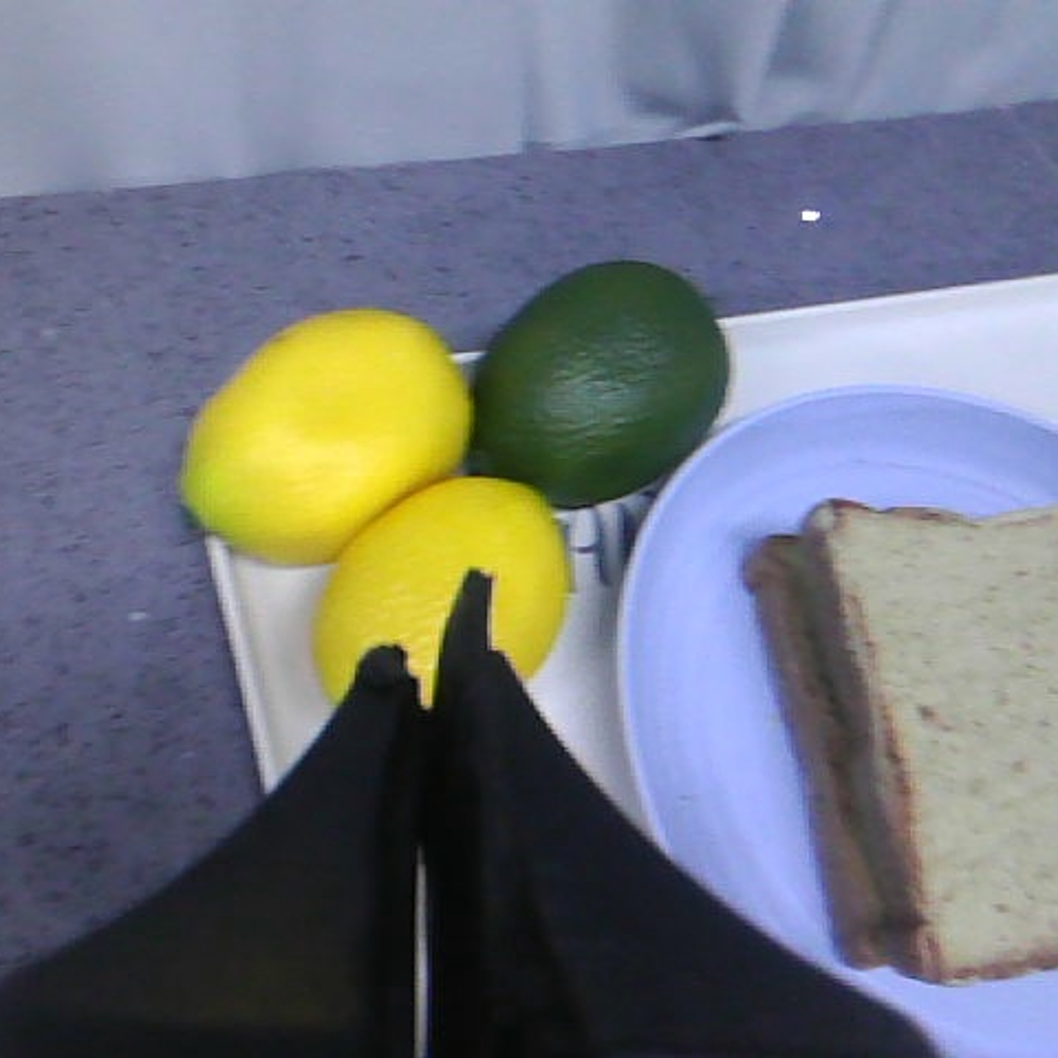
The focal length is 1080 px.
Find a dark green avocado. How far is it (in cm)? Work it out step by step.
Pixel: (600, 382)
Opposite edges: (493, 338), (710, 429)
Size in pixels = √((710 - 493)² + (429 - 338)²) = 235 px
Physical size ≈ 7.0 cm
Distance from the camera = focal length × physical size / size in pixels = 1080 × 7.0 / 235 = 32.2 cm
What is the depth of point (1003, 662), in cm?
27.4
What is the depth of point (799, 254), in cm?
43.0
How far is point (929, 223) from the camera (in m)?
0.454
